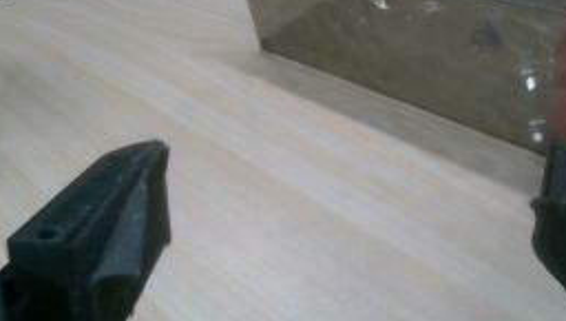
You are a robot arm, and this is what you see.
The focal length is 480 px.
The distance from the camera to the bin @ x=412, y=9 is 21.2 cm.
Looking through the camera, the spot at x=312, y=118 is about 26.9 cm away.
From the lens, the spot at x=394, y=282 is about 18.9 cm away.
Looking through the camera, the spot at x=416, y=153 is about 23.4 cm away.
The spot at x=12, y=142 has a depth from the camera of 31.4 cm.
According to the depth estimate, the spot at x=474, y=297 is 17.8 cm from the camera.
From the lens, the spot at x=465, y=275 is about 18.4 cm away.
